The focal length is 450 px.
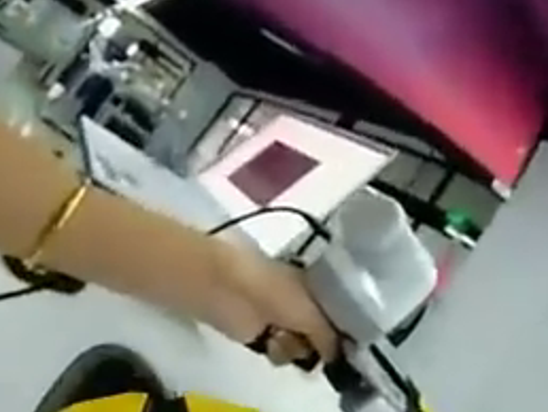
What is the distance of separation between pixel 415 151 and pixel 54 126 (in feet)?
13.13

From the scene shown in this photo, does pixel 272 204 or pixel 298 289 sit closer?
pixel 298 289

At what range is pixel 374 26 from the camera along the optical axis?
0.63 m

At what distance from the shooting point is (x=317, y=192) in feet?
2.02

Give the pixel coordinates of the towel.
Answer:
(107, 372)

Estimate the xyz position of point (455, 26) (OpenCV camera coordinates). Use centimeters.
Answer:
(28.9, -25.8, 60.4)

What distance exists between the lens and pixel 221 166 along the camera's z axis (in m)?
0.82

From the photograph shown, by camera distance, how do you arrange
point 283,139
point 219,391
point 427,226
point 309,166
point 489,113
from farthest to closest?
point 427,226 → point 283,139 → point 309,166 → point 489,113 → point 219,391

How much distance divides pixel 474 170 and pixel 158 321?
47.3 cm

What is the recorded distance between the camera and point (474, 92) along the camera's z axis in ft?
1.94

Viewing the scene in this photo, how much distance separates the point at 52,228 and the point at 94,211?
27 mm

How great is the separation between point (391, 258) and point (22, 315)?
0.957 ft

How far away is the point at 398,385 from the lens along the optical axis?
292 millimetres

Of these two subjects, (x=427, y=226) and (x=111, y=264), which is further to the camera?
(x=427, y=226)

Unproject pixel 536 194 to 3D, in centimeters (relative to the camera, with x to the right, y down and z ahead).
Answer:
(176.8, -5.6, 261.6)

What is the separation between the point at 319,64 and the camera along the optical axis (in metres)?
0.66

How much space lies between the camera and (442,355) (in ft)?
8.20

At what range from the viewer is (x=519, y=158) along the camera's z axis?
0.57 meters
